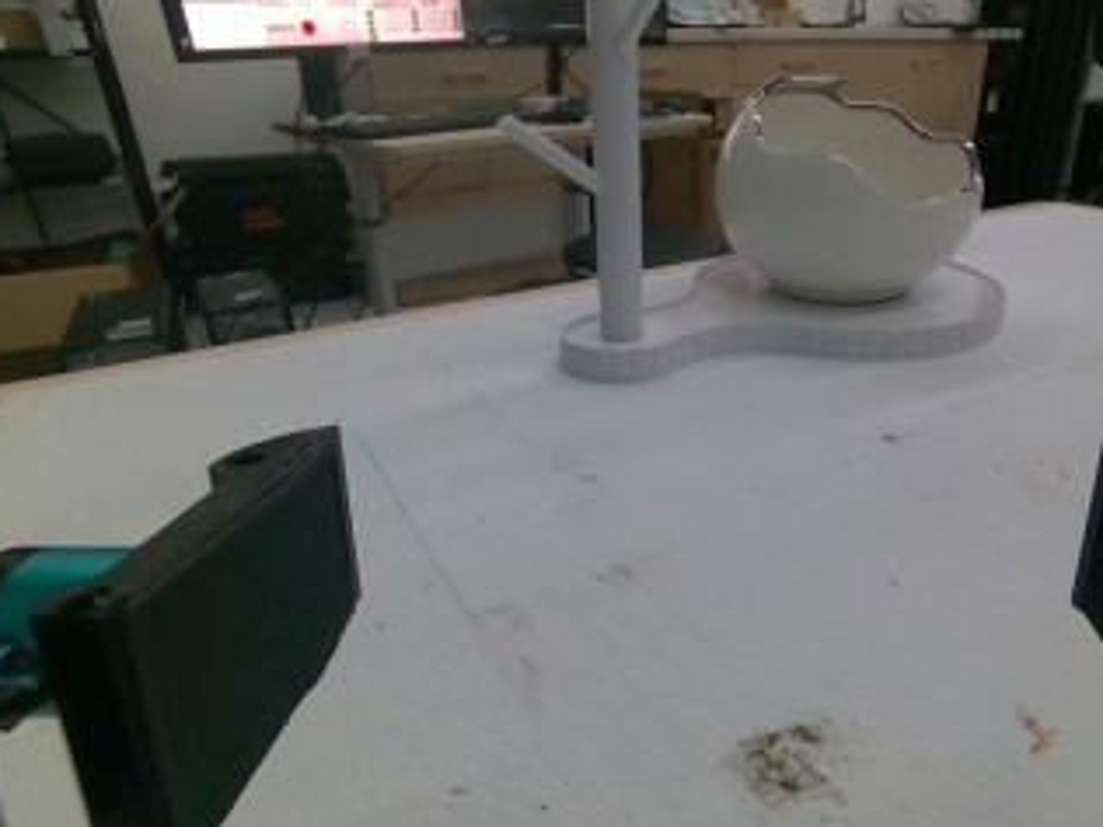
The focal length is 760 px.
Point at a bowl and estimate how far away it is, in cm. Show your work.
Location: (846, 186)
Edges: (722, 144), (950, 252)
Span in pixels = sqrt((950 - 722)^2 + (252 - 144)^2) = 252 px
Actual span: about 12.5 cm
Depth = focal length * actual span / span in pixels = 760 * 12.5 / 252 = 37.7 cm
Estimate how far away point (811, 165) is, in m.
0.347
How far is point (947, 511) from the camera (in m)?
0.234
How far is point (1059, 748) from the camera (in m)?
0.149
